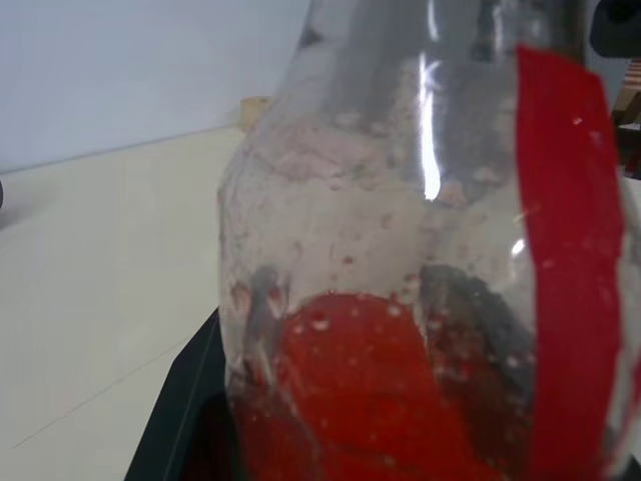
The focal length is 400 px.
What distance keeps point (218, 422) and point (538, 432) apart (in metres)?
0.055

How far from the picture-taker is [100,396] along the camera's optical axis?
210 mm

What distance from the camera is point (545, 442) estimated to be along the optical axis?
0.067m

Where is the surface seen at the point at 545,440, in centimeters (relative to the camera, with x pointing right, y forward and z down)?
(3.9, 6.8, 3.5)

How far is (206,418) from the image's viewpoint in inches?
2.50

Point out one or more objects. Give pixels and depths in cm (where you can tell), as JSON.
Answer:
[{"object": "small clear bottle", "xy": [400, 251]}, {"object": "red-orange drink", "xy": [371, 410], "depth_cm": 6.3}]

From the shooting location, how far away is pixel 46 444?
18.8cm

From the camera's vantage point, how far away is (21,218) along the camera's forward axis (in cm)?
37.9

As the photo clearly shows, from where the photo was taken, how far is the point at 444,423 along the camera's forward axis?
0.209 ft

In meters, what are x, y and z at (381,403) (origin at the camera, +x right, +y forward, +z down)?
(0.010, 0.063, 0.026)

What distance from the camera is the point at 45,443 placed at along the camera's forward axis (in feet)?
0.617

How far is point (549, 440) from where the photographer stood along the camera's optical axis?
0.223 feet
